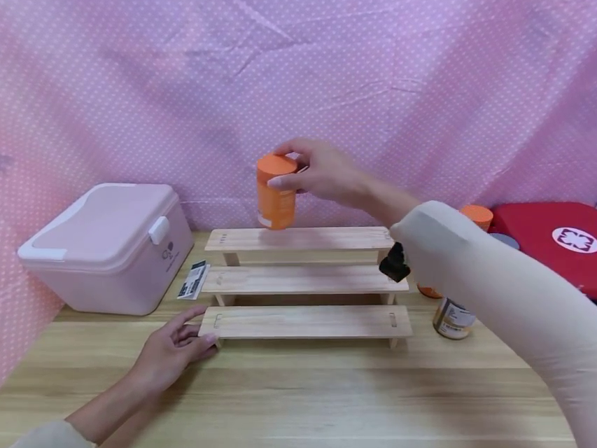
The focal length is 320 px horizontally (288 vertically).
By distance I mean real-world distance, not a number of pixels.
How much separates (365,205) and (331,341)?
0.252 m

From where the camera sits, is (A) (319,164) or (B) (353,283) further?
(B) (353,283)

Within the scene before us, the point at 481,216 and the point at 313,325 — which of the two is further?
the point at 481,216

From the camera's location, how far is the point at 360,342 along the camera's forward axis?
1.517 feet

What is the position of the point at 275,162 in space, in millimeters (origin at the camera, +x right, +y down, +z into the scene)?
(-28, -86, 412)

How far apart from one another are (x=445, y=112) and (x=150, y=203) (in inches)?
20.00

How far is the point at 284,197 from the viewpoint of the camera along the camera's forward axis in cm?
42.7

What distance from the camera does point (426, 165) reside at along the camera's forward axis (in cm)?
59.0

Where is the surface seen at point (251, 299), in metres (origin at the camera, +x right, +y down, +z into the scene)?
(-0.083, 0.148, 0.568)

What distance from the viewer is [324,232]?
0.496 m

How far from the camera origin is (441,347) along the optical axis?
44.6 cm

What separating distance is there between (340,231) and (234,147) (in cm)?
26.0

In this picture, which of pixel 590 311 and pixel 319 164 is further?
pixel 319 164

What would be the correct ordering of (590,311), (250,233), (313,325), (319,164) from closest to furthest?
(590,311) → (319,164) → (313,325) → (250,233)

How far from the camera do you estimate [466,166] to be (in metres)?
0.597

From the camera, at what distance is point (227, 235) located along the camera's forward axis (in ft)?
1.697

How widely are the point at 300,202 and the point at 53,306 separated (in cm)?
46.2

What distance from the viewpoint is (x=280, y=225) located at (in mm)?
453

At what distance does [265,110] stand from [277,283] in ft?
1.051

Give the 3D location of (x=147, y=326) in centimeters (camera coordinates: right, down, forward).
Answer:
(-24.1, 18.1, 52.4)

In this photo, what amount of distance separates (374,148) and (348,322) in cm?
31.7

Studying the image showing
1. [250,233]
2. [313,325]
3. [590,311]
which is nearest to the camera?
[590,311]

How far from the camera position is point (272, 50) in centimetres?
51.4
